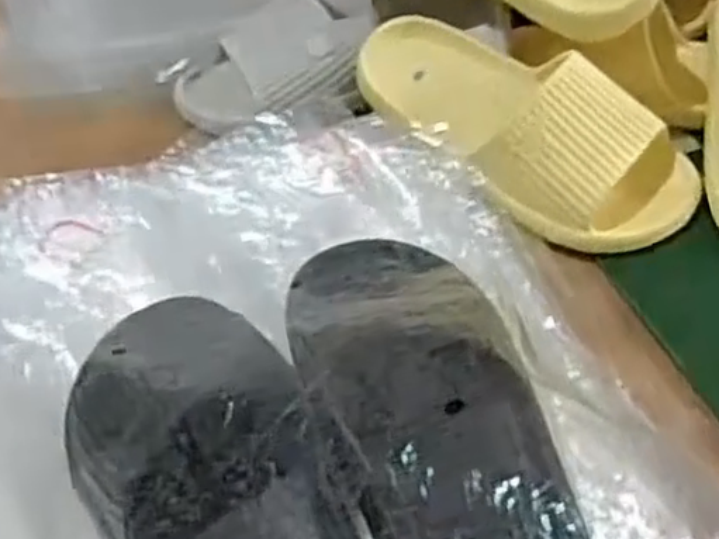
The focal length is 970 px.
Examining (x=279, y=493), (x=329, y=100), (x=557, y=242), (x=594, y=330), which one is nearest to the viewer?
(x=279, y=493)

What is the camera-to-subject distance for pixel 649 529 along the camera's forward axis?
17.83 inches

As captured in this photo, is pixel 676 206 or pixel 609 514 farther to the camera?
pixel 676 206

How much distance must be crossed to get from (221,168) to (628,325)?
28.1cm

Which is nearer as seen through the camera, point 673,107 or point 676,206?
point 676,206

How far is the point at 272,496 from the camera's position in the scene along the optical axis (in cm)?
43.1

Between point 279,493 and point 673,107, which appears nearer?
point 279,493

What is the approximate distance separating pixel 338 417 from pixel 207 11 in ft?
3.676

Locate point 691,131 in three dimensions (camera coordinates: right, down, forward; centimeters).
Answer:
(23.8, -9.9, 67.4)

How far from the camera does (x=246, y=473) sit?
1.416 ft

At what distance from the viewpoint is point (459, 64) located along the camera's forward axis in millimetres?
677

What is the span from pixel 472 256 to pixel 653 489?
178 mm

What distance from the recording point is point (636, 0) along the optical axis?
619 millimetres

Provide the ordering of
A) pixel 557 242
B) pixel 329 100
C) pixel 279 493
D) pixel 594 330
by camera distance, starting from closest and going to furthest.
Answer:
pixel 279 493
pixel 594 330
pixel 557 242
pixel 329 100

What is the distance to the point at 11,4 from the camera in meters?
0.890

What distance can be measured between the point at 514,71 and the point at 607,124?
0.084m

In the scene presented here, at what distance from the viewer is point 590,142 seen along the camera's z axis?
0.618 metres

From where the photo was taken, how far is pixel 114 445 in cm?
46.6

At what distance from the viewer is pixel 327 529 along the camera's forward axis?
16.91 inches

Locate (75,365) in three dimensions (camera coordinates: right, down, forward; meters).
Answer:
(-0.154, 0.052, 0.553)

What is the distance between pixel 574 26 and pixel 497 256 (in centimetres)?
17.3

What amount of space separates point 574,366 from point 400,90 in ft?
0.819

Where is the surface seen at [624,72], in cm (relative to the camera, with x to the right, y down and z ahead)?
(19.4, -14.4, 69.2)
